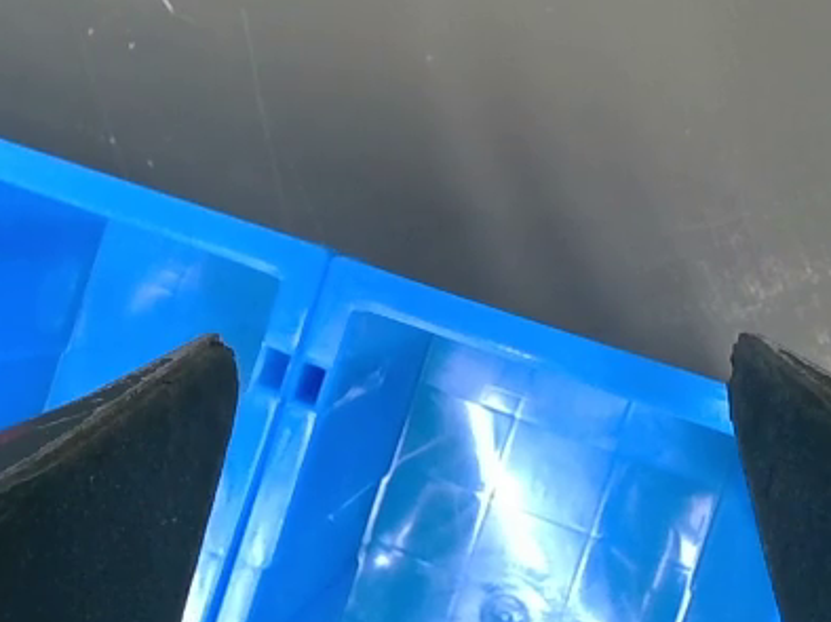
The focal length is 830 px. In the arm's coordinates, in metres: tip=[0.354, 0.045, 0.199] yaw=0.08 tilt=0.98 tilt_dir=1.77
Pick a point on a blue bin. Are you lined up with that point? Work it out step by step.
Blue bin: pixel (41, 256)
Where the gripper would land if lowered straight down: (530, 340)
Gap right in the picture ~ -0.200 m
Gap up in the picture ~ 0.028 m
Picture right, in the arm's axes = (cos(yaw), sin(yaw)) = (cos(0.08), sin(0.08)) = (0.997, 0.080)
Picture up, in the arm's axes = (-sin(yaw), cos(yaw)) = (-0.080, 0.997)
Move = gap right * picture right + gap up * picture up = -0.200 * (0.997, 0.080) + 0.028 * (-0.080, 0.997) = (-0.202, 0.012) m
Target = tip + move = (0.354, 0.045) + (-0.202, 0.012) = (0.152, 0.057) m
Distance to move = sqrt((-0.202)**2 + 0.012**2) = 0.202 m
Lined up (within 0.02 m)? 0.202 >= 0.02, so no
